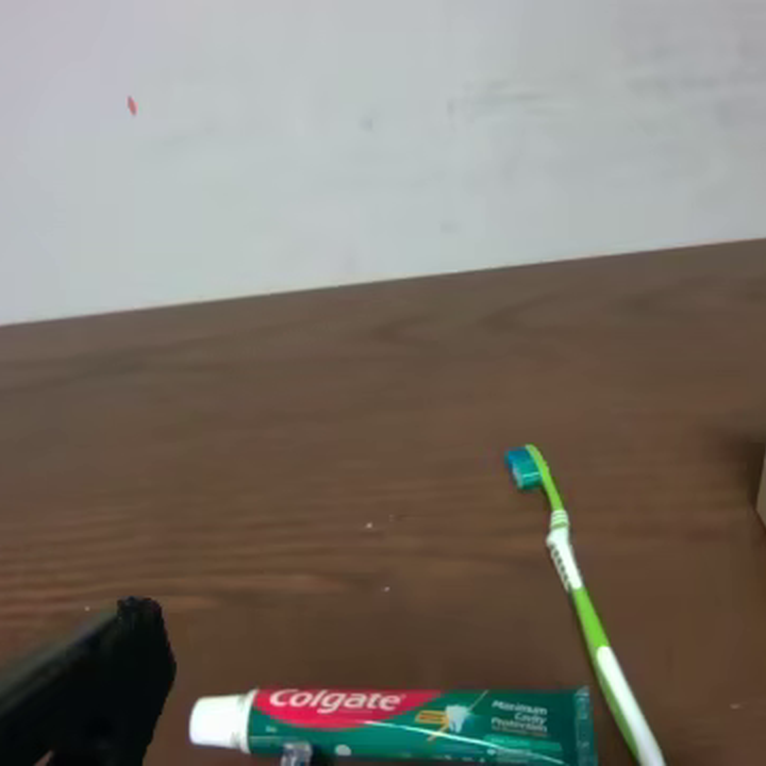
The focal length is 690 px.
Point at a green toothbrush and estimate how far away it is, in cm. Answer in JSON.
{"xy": [528, 467], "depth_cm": 37.5}
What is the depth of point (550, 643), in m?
0.29
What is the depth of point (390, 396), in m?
0.46
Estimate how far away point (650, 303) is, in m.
0.55
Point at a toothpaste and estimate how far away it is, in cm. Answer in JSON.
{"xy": [481, 724], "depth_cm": 24.3}
